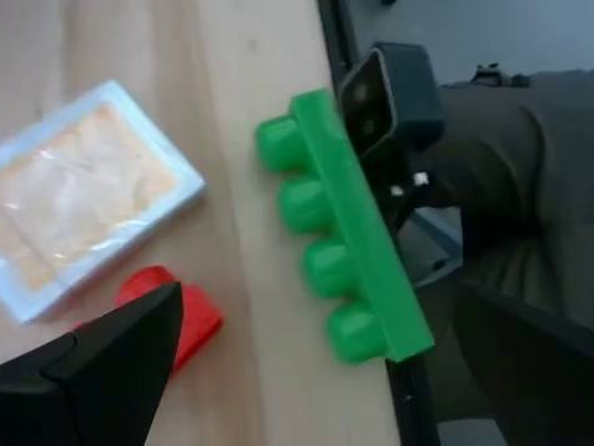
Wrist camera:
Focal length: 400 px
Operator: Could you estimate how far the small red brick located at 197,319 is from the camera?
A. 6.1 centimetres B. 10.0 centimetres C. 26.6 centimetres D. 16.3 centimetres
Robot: D.
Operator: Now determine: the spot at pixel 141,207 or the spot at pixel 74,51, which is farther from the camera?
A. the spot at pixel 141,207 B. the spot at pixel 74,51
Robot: B.
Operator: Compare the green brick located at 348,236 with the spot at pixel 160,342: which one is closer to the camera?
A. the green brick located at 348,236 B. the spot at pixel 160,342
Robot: B.
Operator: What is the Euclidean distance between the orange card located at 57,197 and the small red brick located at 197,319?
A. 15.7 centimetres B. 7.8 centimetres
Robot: B.
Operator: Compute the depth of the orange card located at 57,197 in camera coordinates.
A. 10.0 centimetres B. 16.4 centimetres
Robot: B.
